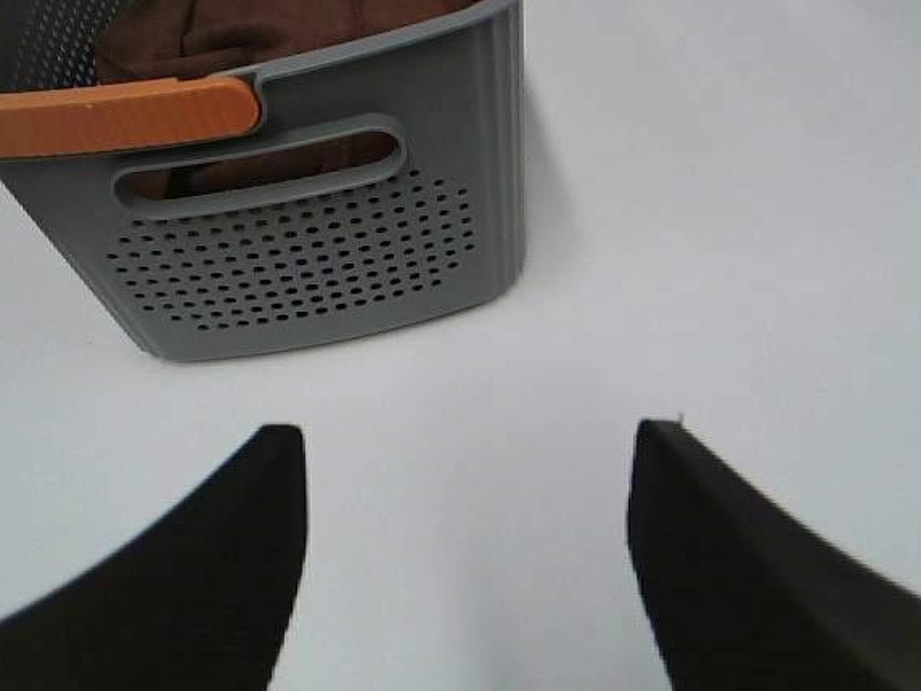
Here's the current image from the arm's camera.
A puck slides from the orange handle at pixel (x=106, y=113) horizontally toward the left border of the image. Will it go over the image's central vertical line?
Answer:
No.
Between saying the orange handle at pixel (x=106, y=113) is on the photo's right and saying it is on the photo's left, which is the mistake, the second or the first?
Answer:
The first.
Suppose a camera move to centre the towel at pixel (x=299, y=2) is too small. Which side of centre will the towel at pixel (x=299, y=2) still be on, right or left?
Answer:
Left.
